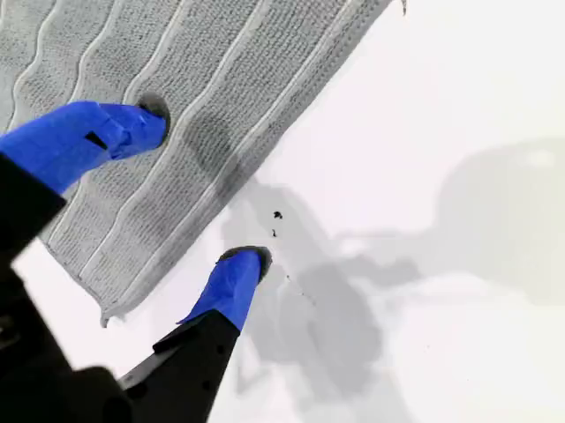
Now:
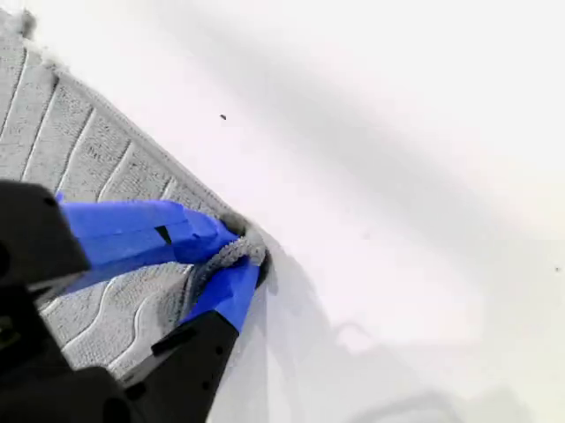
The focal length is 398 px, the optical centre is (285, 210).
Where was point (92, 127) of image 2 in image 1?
out of view
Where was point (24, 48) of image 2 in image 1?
out of view
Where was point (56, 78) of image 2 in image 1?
out of view
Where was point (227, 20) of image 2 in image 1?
out of view
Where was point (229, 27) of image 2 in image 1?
out of view
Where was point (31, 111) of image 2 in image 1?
out of view
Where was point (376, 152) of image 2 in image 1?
out of view
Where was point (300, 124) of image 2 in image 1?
out of view
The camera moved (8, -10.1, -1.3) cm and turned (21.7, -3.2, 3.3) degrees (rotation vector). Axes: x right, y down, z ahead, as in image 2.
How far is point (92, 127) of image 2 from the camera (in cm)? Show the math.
Match in image 1: out of view, so can't triangulate
Depth ≈ 16.6 cm
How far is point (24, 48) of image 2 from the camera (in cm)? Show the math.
Match in image 1: out of view, so can't triangulate
Depth ≈ 17.7 cm
